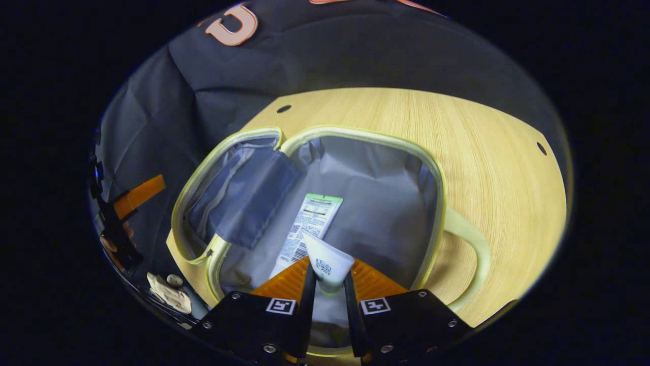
what is distance of the open suitcase near [441, 203] to the camera
Give it in meters. No need to be exact. Answer in JSON. -> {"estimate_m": 0.12}
what is distance of the small white tube near [326, 264] to the camera
Give it in meters. No need to be exact. Answer in JSON. -> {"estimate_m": 0.10}
what is distance of the point at [356, 121] to the camera
Give it in meters. No need to be exact. Answer in JSON. -> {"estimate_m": 0.32}
what is distance of the point at [327, 210] to the camera
Give it in meters. No need to be exact. Answer in JSON. -> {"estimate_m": 0.22}
what is distance of the point at [292, 260] to the camera
Give it in meters. No need to be exact. Answer in JSON. -> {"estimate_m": 0.19}
